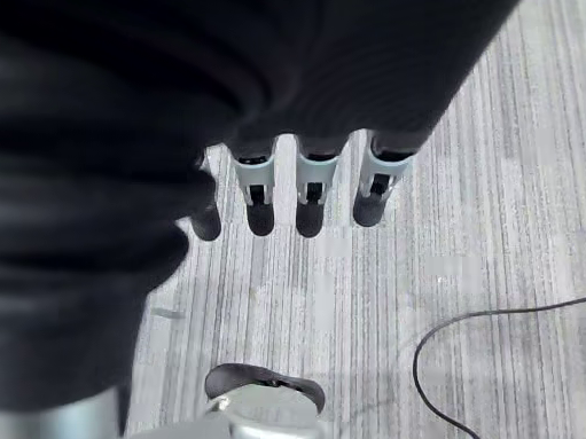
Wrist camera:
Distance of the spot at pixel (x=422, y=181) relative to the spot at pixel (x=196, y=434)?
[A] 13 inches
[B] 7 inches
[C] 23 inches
[C]

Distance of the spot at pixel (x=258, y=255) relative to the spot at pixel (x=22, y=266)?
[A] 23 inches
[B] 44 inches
[A]

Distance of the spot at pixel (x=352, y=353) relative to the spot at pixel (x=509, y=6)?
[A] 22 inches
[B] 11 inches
[A]

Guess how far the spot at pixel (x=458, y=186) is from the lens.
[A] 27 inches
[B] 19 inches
[A]

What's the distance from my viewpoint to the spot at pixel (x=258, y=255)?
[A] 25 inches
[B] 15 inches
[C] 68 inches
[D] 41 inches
[A]

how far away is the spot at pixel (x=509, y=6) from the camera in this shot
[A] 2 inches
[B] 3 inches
[B]

